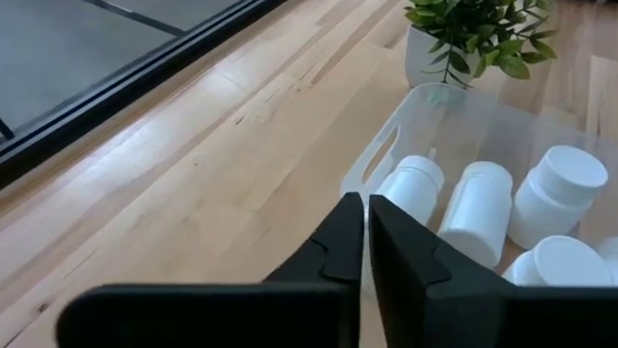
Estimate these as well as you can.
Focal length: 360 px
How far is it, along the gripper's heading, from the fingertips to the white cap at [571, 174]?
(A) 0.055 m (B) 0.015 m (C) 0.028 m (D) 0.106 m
(D)

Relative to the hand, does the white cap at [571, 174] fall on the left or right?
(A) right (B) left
(A)

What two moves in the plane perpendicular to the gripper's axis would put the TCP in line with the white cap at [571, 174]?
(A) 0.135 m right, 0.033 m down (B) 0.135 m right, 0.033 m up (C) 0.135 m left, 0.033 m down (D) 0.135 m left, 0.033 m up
(A)

